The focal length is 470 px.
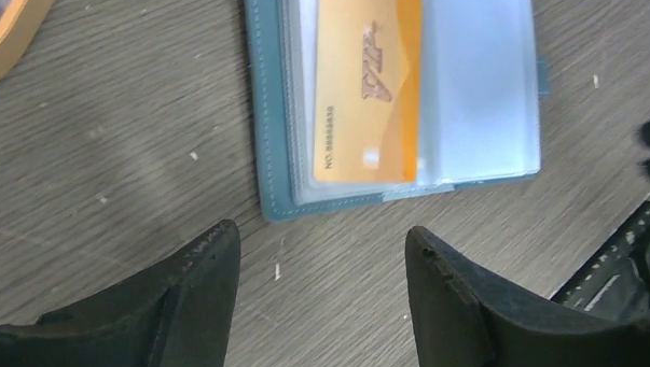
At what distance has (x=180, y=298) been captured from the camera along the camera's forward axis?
9.0 centimetres

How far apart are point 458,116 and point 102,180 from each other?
15.3cm

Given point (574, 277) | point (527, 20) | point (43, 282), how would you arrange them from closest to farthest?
1. point (43, 282)
2. point (527, 20)
3. point (574, 277)

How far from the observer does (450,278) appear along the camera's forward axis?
0.314ft

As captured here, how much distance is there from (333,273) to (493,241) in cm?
9.8

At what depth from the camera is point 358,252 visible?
0.209 metres

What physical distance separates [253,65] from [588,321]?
0.457 feet

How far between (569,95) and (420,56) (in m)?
0.125

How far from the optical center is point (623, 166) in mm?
305

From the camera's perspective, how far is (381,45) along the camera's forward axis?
0.195 metres

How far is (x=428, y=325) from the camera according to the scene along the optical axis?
114 mm

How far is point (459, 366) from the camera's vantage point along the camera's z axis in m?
0.088

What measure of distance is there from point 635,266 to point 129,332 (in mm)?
347

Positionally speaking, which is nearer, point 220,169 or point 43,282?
point 43,282

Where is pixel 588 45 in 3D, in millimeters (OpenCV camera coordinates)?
(161, -85, 281)

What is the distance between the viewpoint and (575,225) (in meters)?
0.283

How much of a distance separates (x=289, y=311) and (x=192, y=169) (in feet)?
0.233

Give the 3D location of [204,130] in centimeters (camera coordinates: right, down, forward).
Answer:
(-4.5, -2.0, 17.4)

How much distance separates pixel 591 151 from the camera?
0.287 meters

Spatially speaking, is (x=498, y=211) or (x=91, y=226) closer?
(x=91, y=226)

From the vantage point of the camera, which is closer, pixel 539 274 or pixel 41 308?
pixel 41 308

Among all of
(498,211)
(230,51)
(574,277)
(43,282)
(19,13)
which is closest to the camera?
(19,13)

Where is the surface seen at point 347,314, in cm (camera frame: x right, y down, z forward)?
(1.0, 5.8, 20.8)
